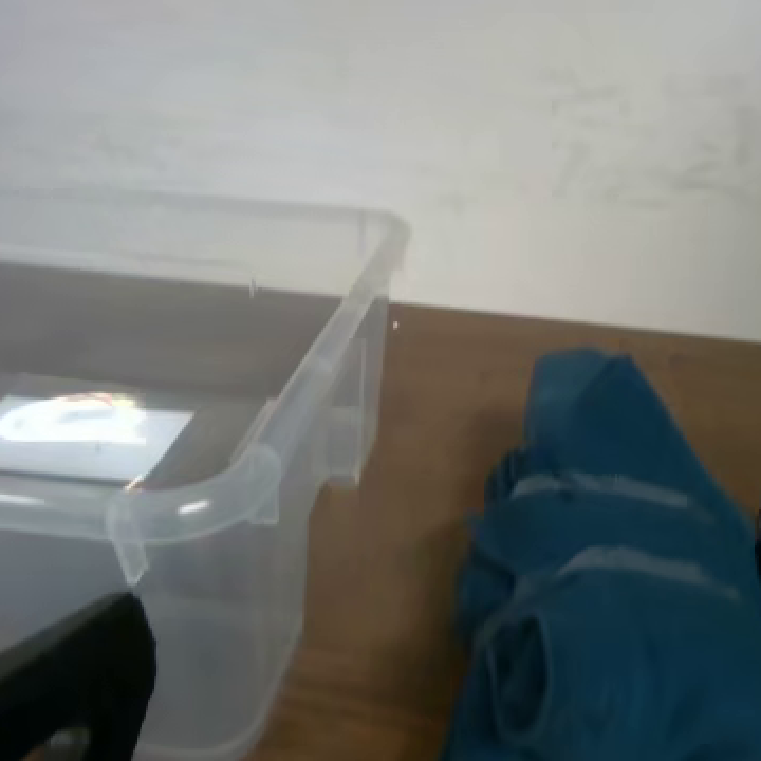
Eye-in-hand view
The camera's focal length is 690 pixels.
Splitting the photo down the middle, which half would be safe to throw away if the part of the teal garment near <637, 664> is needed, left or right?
left
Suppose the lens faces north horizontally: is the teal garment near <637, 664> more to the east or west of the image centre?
east
